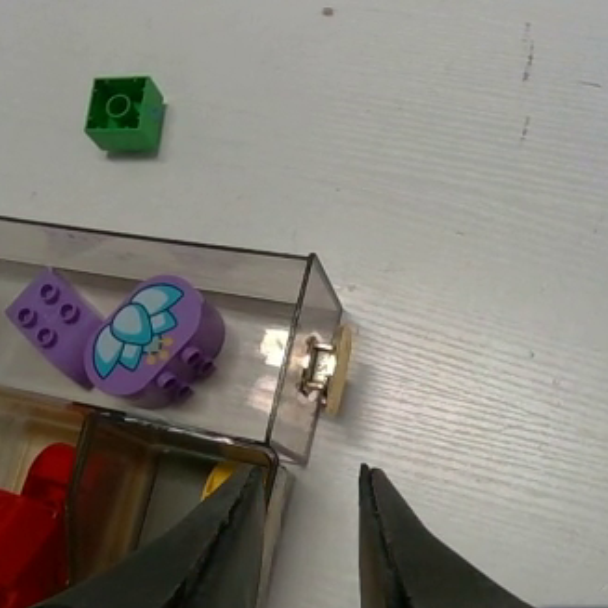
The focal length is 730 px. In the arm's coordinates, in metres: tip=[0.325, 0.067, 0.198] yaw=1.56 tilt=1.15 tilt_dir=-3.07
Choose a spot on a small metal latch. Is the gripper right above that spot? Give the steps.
Small metal latch: at (326, 374)
Spot straight below the gripper: (400, 546)
Gap right in the image ≈ -0.027 m
Gap up in the image ≈ 0.068 m
Image right, in the arm's axes = (cos(yaw), sin(yaw)) = (cos(1.56), sin(1.56)) = (0.011, 1.000)
Image up, in the arm's axes = (-sin(yaw), cos(yaw)) = (-1.000, 0.011)
Move = gap right × image right + gap up × image up = -0.027 × (0.011, 1.000) + 0.068 × (-1.000, 0.011) = (-0.068, -0.026) m
Target = tip + move = (0.325, 0.067) + (-0.068, -0.026) = (0.257, 0.041) m
Distance to move = √((-0.068)² + (-0.026)²) = 0.073 m
Lined up (within 0.02 m)? 0.073 ≥ 0.02, so no
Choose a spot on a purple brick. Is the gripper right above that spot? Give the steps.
Purple brick: at (56, 320)
Spot straight below the gripper: (400, 546)
Gap right in the image ≈ -0.166 m
Gap up in the image ≈ 0.107 m
Image right, in the arm's axes = (cos(yaw), sin(yaw)) = (cos(1.56), sin(1.56)) = (0.011, 1.000)
Image up, in the arm's axes = (-sin(yaw), cos(yaw)) = (-1.000, 0.011)
Move = gap right × image right + gap up × image up = -0.166 × (0.011, 1.000) + 0.107 × (-1.000, 0.011) = (-0.109, -0.165) m
Target = tip + move = (0.325, 0.067) + (-0.109, -0.165) = (0.216, -0.098) m
Distance to move = √((-0.109)² + (-0.165)²) = 0.198 m
Lined up (within 0.02 m)? 0.198 ≥ 0.02, so no
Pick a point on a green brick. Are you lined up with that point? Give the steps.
Green brick: at (127, 110)
Spot straight below the gripper: (400, 546)
Gap right in the image ≈ -0.136 m
Gap up in the image ≈ 0.219 m
Image right, in the arm's axes = (cos(yaw), sin(yaw)) = (cos(1.56), sin(1.56)) = (0.011, 1.000)
Image up, in the arm's axes = (-sin(yaw), cos(yaw)) = (-1.000, 0.011)
Move = gap right × image right + gap up × image up = -0.136 × (0.011, 1.000) + 0.219 × (-1.000, 0.011) = (-0.220, -0.134) m
Target = tip + move = (0.325, 0.067) + (-0.220, -0.134) = (0.105, -0.067) m
Distance to move = √((-0.220)² + (-0.134)²) = 0.258 m
Lined up (within 0.02 m)? 0.258 ≥ 0.02, so no
